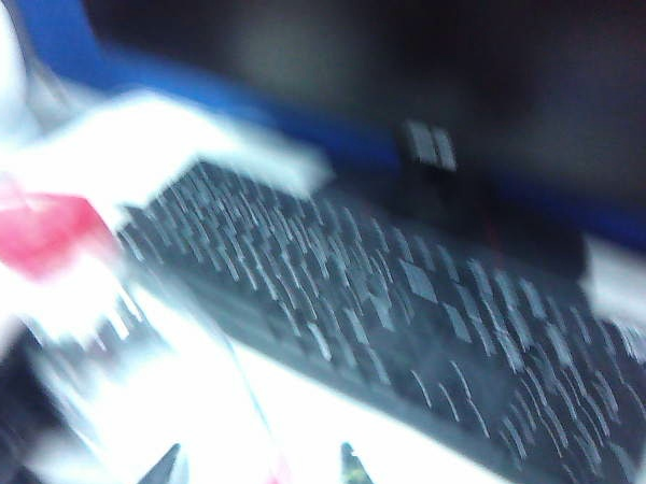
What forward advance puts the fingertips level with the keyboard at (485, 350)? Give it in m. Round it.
about 0.19 m

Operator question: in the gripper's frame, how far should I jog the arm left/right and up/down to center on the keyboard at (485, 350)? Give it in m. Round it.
0.13 m to the right / 0.15 m down

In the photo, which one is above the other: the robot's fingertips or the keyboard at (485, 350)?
the keyboard at (485, 350)

